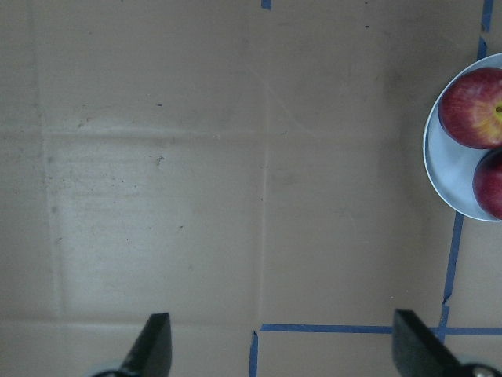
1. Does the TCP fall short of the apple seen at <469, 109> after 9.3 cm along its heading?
yes
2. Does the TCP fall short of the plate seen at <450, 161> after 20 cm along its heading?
yes
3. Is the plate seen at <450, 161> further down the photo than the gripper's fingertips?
no
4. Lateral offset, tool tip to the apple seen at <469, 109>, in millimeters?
right by 190 mm
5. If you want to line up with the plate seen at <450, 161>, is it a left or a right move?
right
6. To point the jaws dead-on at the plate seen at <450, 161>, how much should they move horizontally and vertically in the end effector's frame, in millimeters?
right by 212 mm and up by 65 mm
